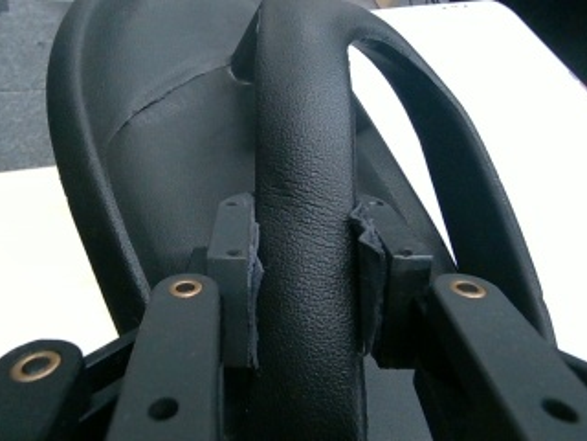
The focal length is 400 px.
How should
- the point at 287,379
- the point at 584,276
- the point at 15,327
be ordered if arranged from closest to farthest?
the point at 287,379 < the point at 15,327 < the point at 584,276

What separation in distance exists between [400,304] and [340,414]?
2.6 cm

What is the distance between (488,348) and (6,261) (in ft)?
1.06

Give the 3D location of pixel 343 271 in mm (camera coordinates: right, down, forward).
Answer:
(11, 11, 87)

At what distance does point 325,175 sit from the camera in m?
0.09

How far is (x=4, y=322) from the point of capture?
26.0 centimetres

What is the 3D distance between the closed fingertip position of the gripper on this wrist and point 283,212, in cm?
2.3

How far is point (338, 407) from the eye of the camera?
81mm

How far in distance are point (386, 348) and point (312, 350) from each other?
14 millimetres

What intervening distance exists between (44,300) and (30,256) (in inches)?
1.47

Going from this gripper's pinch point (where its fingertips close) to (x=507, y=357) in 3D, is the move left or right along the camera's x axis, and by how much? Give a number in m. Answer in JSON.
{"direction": "right", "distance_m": 0.029}

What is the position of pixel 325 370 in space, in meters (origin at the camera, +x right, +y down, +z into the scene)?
(0.006, 0.030, 0.081)

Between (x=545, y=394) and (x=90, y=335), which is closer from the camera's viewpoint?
(x=545, y=394)

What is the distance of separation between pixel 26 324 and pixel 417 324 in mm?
287

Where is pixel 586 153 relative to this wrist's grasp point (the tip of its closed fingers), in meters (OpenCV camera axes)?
(0.399, -0.094, 0.465)

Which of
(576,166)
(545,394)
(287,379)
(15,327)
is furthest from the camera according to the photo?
(576,166)

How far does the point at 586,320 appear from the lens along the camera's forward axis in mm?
447

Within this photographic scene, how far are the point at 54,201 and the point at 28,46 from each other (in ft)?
3.62

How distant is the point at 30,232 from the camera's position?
29.2 cm

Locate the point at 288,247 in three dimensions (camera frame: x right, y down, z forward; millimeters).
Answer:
(-1, 6, 87)

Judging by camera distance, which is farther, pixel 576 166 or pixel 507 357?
pixel 576 166

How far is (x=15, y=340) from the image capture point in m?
0.26

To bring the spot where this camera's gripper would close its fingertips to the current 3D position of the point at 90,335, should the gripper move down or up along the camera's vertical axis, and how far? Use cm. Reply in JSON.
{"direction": "down", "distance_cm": 8.1}

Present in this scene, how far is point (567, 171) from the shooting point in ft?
1.80

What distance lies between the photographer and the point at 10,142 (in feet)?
3.13

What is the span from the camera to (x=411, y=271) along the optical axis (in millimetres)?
76

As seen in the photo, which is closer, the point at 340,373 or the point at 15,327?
the point at 340,373
